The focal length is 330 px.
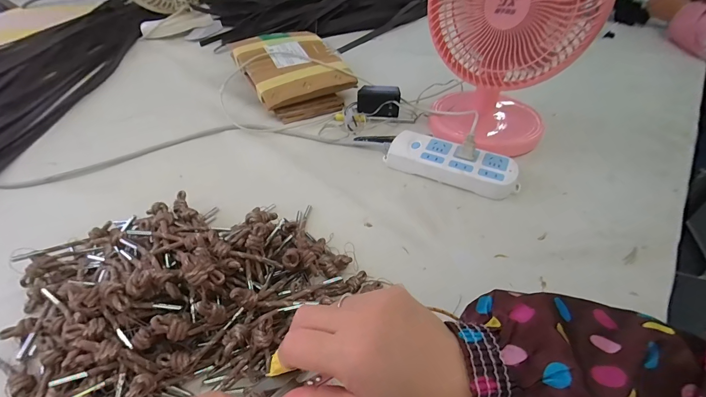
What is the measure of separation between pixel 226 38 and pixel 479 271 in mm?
849

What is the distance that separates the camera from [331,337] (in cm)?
18.5

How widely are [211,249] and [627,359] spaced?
338 millimetres

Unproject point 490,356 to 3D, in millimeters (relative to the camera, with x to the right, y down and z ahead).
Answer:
(82, 95, 198)

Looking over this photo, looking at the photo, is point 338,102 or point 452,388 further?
point 338,102

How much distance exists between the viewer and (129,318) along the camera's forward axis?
28.8 centimetres

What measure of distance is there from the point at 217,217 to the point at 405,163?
0.901 feet

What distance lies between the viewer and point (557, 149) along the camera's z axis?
0.59m

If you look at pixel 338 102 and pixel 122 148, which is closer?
pixel 122 148

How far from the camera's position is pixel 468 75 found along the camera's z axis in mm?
493

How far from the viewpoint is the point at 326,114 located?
2.042 feet

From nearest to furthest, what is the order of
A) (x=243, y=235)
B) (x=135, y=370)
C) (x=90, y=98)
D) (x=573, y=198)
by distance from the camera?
(x=135, y=370), (x=243, y=235), (x=573, y=198), (x=90, y=98)

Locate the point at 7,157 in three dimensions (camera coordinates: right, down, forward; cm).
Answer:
(-53.4, -6.4, 51.1)

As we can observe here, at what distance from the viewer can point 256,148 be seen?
53.7 cm

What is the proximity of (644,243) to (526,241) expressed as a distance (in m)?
0.13

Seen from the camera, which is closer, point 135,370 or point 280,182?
point 135,370

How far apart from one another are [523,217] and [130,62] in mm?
861

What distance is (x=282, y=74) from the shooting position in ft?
2.02

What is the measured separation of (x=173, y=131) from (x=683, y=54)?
1282 mm

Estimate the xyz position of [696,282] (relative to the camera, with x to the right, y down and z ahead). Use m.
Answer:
(1.218, 0.299, 1.174)

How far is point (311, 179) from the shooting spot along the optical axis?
0.49m

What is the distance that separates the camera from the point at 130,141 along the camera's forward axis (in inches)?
21.89

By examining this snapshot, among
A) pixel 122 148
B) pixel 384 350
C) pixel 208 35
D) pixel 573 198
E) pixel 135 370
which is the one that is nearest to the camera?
pixel 384 350
